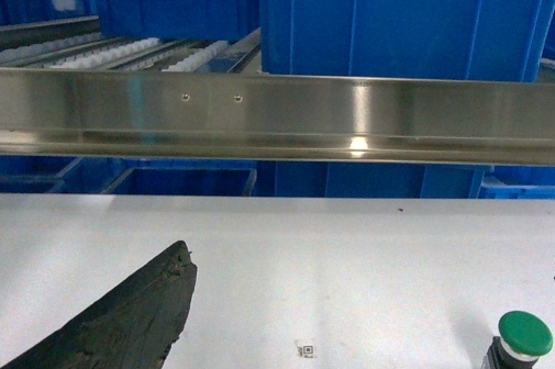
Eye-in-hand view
by how far is the green button at (518, 354) above or below the gripper axis in the wrist cam image
Report lengths in cm.
Answer:
Down by 20.6 cm.
What is the remaining forward travel for the fingers to reach the green button at (518, 354) (cm)?
Answer:
Roughly 12.6 cm.
Figure out whether the green button at (518, 354) lies left or right of the hand.
Answer:
Right.
